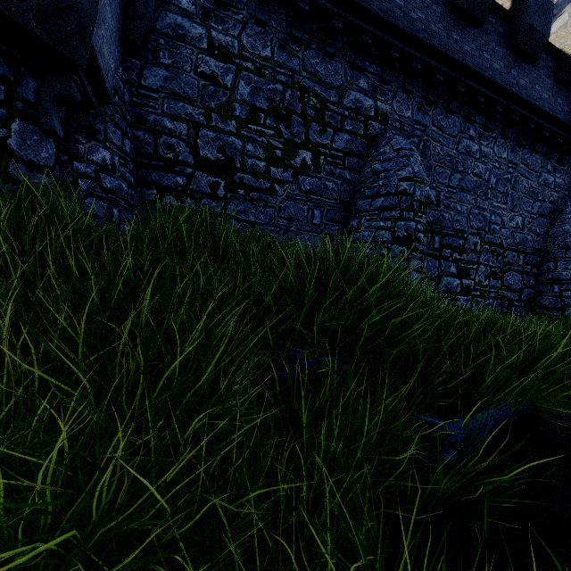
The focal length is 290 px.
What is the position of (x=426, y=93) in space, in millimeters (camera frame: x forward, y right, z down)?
(9422, 4637, -6345)

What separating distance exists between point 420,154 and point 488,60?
4055 mm

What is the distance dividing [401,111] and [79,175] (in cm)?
913

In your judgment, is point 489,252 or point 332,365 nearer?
point 332,365

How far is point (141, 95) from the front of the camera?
640 centimetres

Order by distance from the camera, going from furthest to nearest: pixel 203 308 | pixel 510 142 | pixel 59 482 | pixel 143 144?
pixel 510 142
pixel 143 144
pixel 203 308
pixel 59 482

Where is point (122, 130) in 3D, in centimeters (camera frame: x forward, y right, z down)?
(580, -331, -315)

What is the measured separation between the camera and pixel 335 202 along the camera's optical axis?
335 inches

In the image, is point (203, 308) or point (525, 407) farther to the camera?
point (525, 407)

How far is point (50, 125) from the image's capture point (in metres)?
3.92

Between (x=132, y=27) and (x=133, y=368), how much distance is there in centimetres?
757

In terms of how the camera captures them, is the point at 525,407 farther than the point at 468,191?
No

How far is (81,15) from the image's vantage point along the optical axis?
11.7 feet

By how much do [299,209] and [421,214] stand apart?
340 cm

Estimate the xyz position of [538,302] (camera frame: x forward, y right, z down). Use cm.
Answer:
(1245, 1103, 72)

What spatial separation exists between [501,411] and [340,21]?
969cm

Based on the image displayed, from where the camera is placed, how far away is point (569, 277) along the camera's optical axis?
39.2 ft

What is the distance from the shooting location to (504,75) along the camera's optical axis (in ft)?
33.1

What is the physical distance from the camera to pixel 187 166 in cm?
688

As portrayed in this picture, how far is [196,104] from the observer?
22.5ft

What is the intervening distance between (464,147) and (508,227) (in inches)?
156

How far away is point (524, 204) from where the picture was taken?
11.9 meters

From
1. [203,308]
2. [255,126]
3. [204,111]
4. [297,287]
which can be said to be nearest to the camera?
[203,308]
